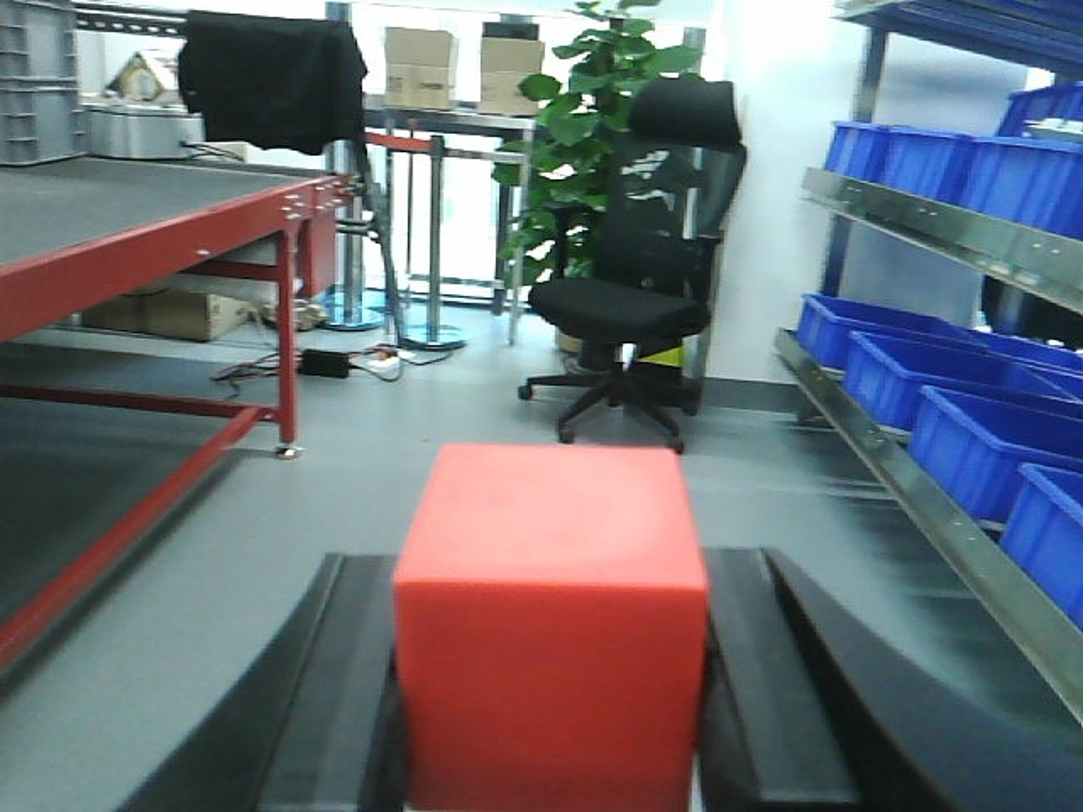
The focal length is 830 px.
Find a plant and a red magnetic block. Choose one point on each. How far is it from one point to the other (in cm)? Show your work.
Plant: pixel (584, 110), depth ≈ 335.2 cm
Red magnetic block: pixel (550, 579), depth ≈ 8.6 cm
Difference across the image ≈ 109.5 cm
Depth difference = 335.2 − 8.6 = 326.6 cm
Straight-line distance = √(difference across the image² + depth difference²) = √(109.5² + 326.6²) = 344.5 cm
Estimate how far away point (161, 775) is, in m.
0.073
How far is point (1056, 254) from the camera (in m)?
1.350
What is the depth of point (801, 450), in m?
2.798
